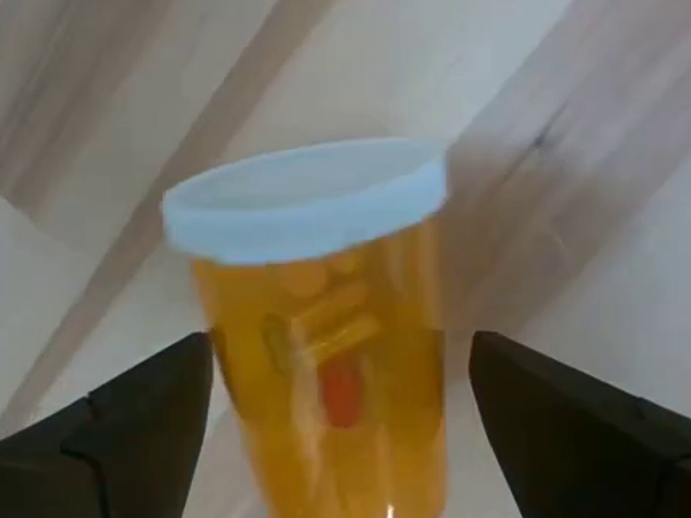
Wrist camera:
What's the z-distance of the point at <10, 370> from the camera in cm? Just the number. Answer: 11.9
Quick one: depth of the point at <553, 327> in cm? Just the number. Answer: 12.0
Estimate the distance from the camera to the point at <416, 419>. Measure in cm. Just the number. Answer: 10.2
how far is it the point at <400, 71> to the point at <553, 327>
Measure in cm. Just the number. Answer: 6.4
